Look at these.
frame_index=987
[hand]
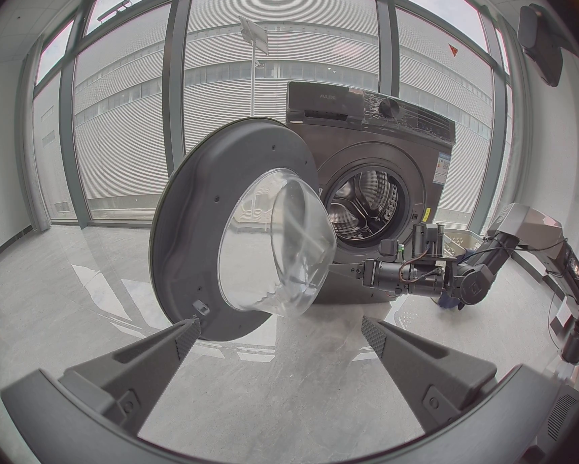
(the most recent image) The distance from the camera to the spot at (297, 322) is 68.4 cm.
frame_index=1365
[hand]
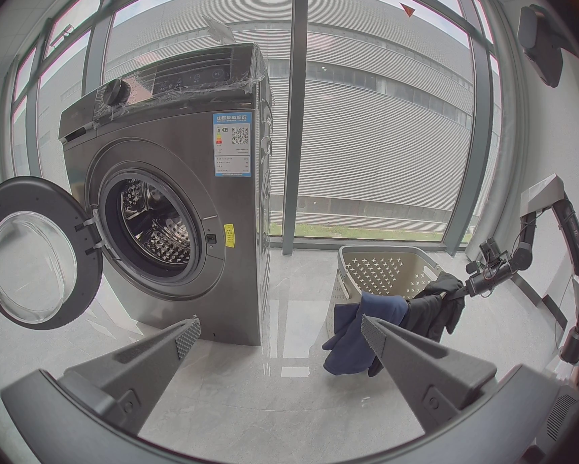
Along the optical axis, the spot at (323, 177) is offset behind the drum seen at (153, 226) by 59.8 cm.
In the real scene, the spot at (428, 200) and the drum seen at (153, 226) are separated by 171.4 cm, point to point.
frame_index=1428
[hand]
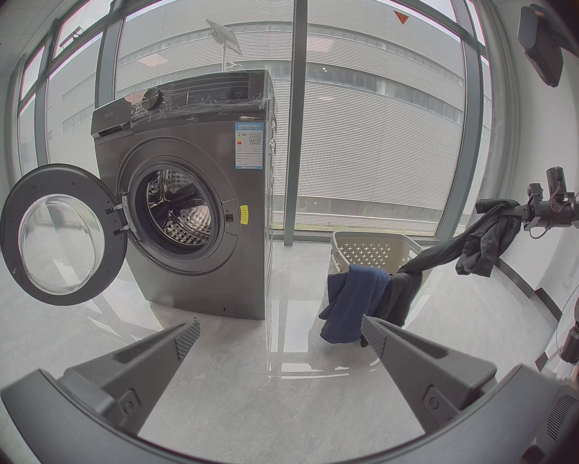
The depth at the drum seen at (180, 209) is 61.9 cm.
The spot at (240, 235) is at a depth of 48.1 cm.
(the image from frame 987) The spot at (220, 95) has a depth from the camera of 94.8 cm.
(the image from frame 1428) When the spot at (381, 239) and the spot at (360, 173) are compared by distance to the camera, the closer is the spot at (381, 239).
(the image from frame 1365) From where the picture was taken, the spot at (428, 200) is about 117.8 cm away.
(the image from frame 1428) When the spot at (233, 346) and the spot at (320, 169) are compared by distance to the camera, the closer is the spot at (233, 346).
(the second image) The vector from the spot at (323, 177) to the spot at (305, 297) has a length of 71.6 cm.
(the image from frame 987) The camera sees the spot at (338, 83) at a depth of 90.3 cm.
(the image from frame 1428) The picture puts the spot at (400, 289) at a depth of 49.3 cm.
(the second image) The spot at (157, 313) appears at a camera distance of 49.4 cm.
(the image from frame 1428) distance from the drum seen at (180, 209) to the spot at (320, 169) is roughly 92.0 cm
